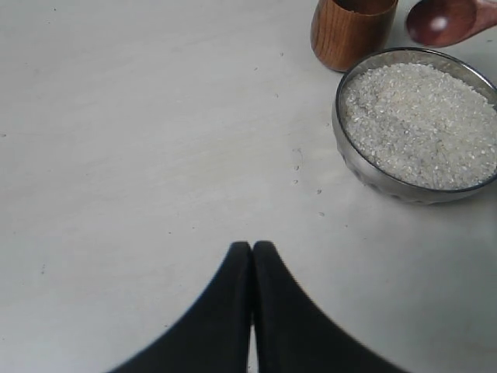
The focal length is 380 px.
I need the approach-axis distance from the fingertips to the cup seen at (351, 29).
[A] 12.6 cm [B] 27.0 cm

[B] 27.0 cm

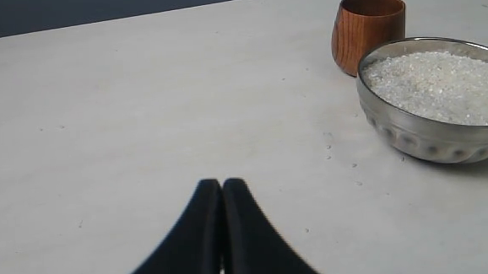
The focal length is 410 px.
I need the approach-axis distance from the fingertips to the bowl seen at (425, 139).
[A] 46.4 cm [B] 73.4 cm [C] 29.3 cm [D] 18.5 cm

[D] 18.5 cm

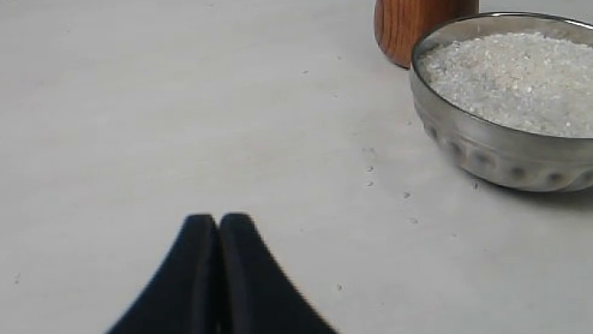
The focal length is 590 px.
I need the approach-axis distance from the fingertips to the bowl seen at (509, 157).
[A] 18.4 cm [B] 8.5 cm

[A] 18.4 cm

